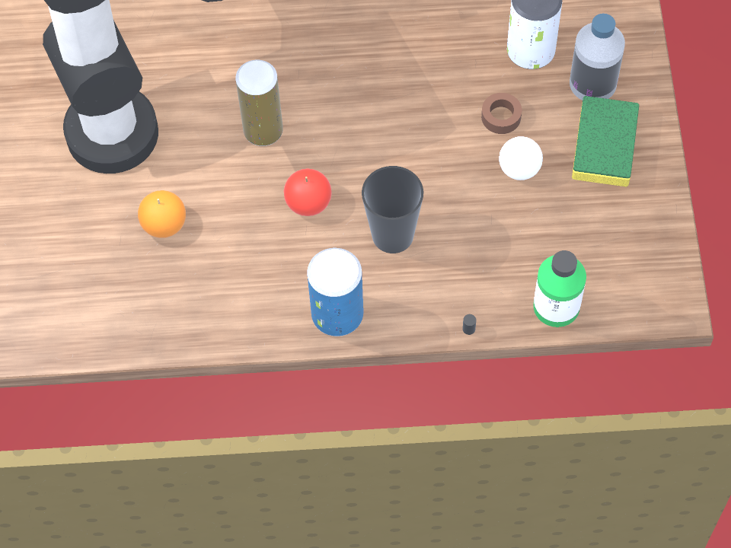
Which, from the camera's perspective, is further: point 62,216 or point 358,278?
point 62,216

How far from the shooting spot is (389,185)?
2.250 metres

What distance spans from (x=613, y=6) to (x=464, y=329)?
21.30 inches

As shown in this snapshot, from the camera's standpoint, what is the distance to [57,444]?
2891mm

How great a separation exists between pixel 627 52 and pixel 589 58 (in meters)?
0.140

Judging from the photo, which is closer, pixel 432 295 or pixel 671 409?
pixel 432 295

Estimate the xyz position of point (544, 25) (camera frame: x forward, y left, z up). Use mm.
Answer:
(2320, -234, 324)

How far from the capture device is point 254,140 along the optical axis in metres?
2.352

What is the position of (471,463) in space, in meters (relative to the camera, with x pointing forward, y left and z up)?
(2.081, -0.124, -0.222)

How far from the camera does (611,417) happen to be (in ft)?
6.633

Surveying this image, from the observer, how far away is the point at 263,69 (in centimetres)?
226.2

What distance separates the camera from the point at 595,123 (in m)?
2.341

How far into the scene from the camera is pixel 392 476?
2.103 m

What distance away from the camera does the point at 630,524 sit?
231.5 cm

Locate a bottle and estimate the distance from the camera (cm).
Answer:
(559, 289), 215.9 cm

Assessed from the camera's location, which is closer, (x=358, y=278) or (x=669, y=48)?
(x=358, y=278)

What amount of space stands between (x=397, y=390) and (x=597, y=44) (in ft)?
2.743

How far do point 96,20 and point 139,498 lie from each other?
22.37 inches
